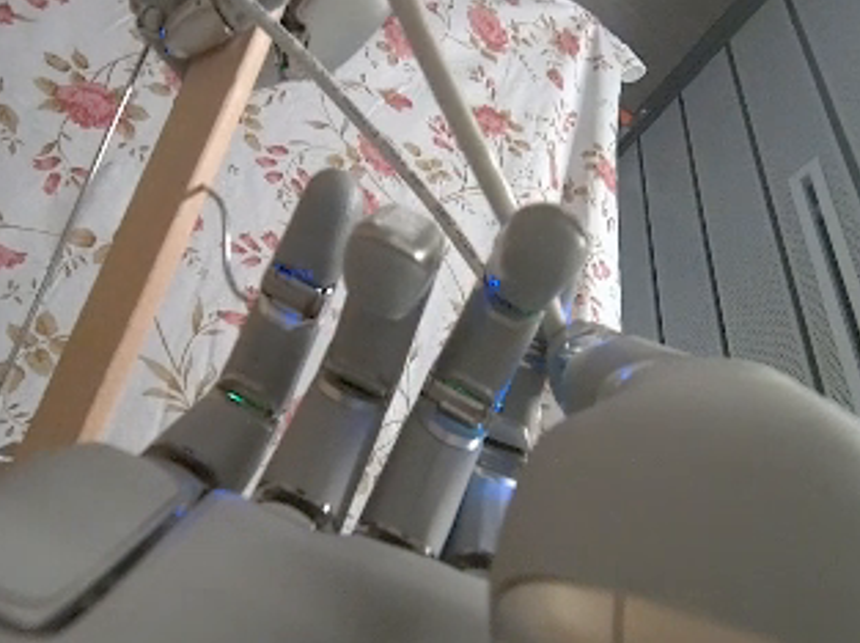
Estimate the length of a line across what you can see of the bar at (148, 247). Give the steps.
True size ≈ 2.9 cm
Endpoints: (117, 233), (180, 261)
Size in the image = √((180 - 117)² + (261 - 233)²) = 69 px
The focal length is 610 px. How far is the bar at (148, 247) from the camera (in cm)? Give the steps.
Depth = focal length × true size / size in the image = 610 × 2.9 / 69 = 25.6 cm
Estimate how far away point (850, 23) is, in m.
1.603
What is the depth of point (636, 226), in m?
2.155
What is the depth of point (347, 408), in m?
0.119
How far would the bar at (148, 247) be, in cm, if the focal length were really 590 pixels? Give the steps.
Depth = focal length × true size / size in the image = 590 × 2.9 / 69 = 24.8 cm
